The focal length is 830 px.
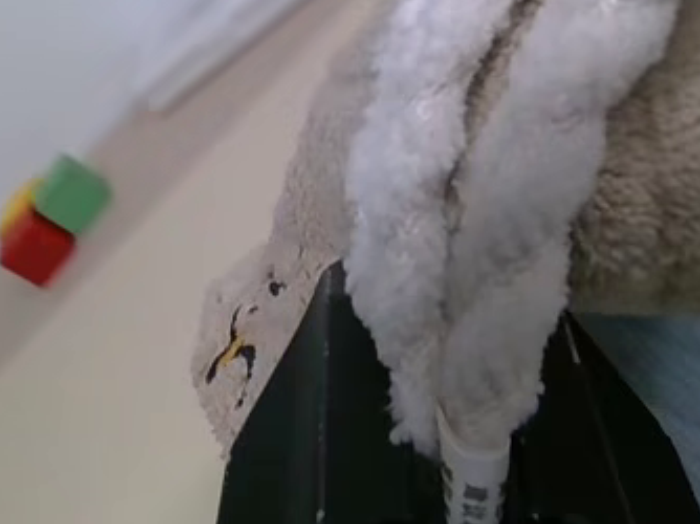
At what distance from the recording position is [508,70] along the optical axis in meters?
0.062

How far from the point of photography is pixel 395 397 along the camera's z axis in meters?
0.065

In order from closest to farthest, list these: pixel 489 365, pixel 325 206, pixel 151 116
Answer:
pixel 489 365, pixel 325 206, pixel 151 116

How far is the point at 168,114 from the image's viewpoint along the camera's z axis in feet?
2.038

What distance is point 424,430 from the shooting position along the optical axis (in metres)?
0.063

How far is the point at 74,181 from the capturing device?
0.589 metres

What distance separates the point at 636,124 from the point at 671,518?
0.031 metres

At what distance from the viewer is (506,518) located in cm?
6.3

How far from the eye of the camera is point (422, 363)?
0.064 m

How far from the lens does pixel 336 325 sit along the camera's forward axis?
69mm

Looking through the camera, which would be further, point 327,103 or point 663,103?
point 327,103

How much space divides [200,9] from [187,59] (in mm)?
48

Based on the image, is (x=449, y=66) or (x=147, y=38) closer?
(x=449, y=66)

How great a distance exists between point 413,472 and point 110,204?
575 mm

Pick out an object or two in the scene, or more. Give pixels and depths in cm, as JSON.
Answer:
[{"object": "towel", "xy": [520, 86], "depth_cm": 5.9}]

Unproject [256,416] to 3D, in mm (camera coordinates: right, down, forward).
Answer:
(-8, 13, 69)

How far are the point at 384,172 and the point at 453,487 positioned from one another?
0.080 feet

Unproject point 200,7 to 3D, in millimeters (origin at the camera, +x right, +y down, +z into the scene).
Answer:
(-110, -188, 602)
